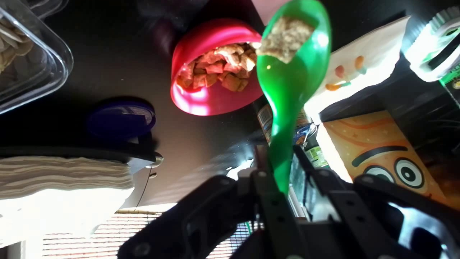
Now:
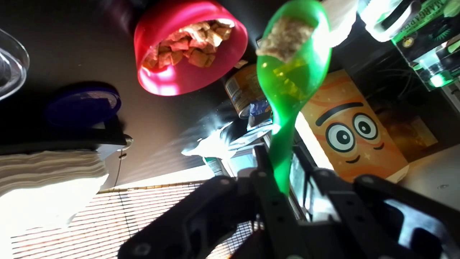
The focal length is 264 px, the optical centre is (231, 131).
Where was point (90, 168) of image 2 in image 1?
[118, 180]
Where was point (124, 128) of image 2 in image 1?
[156, 147]
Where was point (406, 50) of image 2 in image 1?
[456, 92]
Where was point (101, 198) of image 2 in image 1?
[130, 218]
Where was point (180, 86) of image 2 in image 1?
[211, 107]
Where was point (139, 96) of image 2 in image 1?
[173, 116]
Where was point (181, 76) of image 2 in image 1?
[213, 98]
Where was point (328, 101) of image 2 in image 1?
[367, 142]
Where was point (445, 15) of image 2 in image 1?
out of view
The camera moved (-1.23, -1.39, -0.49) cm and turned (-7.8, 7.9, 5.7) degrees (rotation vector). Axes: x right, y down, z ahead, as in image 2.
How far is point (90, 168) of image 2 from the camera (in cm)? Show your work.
Same point in image 1: (118, 180)
Lens distortion: small
With the camera's turn undone = (118, 180) rotated by (7.8, -7.9, -5.7) degrees = (79, 159)
Disparity in x = 79 - 90 = -11 px
Pixels from centre = 79 - 231 = -152 px
Depth = (focal length * move right - pixels from centre * move ahead) / disparity = (264 * (-1.23) - (-152) * (-0.49)) / (-11) = (-324.72 - 74.48) / (-11) = -399.2 / (-11) = 36.3 cm
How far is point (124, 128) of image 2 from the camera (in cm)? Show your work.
Same point in image 1: (156, 147)
Lens distortion: small
With the camera's turn undone = (156, 147) rotated by (7.8, -7.9, -5.7) degrees = (115, 121)
Disparity in x = 115 - 124 = -9 px, too small to triangulate
Estimated depth ~ 44.4 cm
